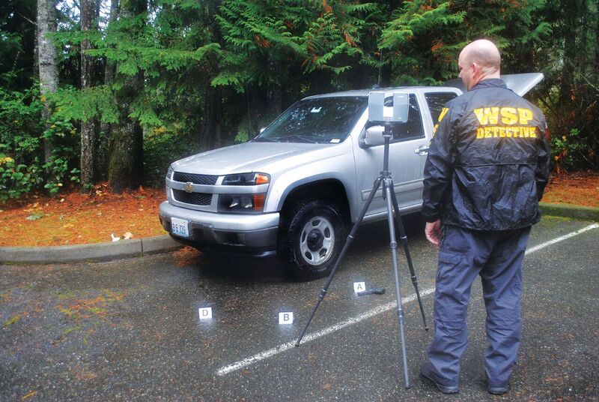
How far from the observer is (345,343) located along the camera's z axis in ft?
12.3

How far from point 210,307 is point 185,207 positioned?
1.13 meters

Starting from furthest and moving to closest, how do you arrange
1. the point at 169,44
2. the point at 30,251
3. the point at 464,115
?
the point at 169,44
the point at 30,251
the point at 464,115

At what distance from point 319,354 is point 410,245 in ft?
9.88

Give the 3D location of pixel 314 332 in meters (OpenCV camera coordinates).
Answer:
(0.11, 1.00, 3.94)

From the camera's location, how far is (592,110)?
407 inches

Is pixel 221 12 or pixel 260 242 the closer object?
pixel 260 242

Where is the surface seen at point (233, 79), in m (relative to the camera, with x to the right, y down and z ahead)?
(-0.95, -1.75, 7.45)

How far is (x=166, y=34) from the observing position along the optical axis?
7.69 metres

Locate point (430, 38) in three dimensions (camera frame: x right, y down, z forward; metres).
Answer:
(2.04, -2.53, 8.09)

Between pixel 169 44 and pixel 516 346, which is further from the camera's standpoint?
pixel 169 44

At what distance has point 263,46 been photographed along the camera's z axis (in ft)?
24.1

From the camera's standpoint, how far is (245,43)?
7293mm

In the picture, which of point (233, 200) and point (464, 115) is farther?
point (233, 200)

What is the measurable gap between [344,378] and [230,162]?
8.04 feet

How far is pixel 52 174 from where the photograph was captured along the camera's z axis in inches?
327

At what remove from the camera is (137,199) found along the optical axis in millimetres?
8359

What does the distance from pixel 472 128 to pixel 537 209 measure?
25.0 inches

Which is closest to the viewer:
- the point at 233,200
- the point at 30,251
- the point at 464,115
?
the point at 464,115

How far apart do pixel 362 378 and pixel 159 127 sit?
585 centimetres

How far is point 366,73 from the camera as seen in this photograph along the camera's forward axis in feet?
29.3

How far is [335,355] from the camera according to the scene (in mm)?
3564

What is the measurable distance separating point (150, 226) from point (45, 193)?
275 centimetres
